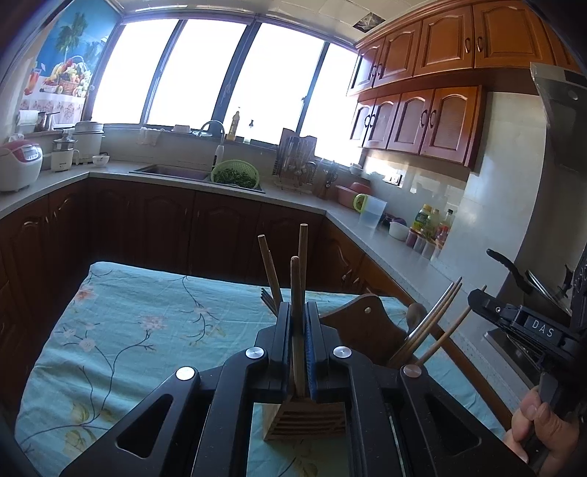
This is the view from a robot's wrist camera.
* **distance from camera to point (x=185, y=166):** 1446 millimeters
* **distance from point (x=150, y=113) to point (x=123, y=147):** 346 millimeters
* **point (x=299, y=202) distance to camera:** 1285 millimeters
* **viewer distance to point (x=150, y=113):** 1270 millimeters
